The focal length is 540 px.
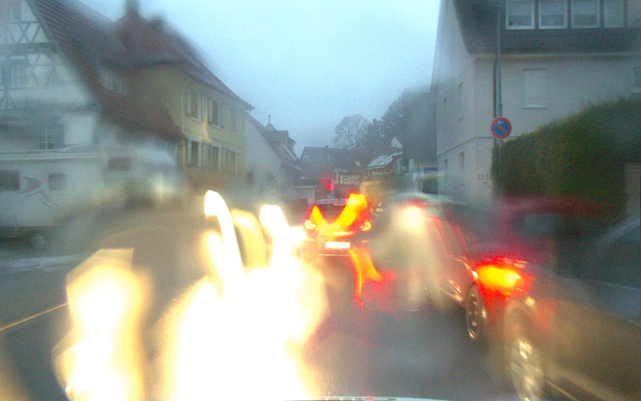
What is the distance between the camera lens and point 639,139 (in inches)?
350

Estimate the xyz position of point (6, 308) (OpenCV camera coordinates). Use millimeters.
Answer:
(-4278, 1428, 7235)

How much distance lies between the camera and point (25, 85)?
2231 cm

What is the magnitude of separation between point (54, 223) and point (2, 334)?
10800 millimetres

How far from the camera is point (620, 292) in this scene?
2988 millimetres

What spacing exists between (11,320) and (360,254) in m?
6.74

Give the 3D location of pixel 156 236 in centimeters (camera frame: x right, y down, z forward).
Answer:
(-499, 109, 1588)

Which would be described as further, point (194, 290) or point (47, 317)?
point (194, 290)

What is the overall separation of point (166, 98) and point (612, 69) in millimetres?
21314

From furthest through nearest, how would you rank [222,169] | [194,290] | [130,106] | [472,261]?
[222,169], [130,106], [194,290], [472,261]

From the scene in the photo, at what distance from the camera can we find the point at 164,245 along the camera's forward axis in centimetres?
1618

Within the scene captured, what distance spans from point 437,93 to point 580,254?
84.5ft

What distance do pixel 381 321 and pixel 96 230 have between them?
11738 mm

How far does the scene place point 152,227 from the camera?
52.1 ft

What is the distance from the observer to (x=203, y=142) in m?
31.9

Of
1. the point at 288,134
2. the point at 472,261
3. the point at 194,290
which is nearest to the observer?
the point at 472,261

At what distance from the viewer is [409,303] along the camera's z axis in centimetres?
793

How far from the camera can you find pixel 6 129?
720 inches

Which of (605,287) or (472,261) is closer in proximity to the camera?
(605,287)

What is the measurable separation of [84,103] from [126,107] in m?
2.62

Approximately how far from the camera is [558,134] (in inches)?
423

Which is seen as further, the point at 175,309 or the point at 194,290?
the point at 194,290

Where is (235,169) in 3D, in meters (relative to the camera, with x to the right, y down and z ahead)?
(-6.25, -1.83, 37.47)
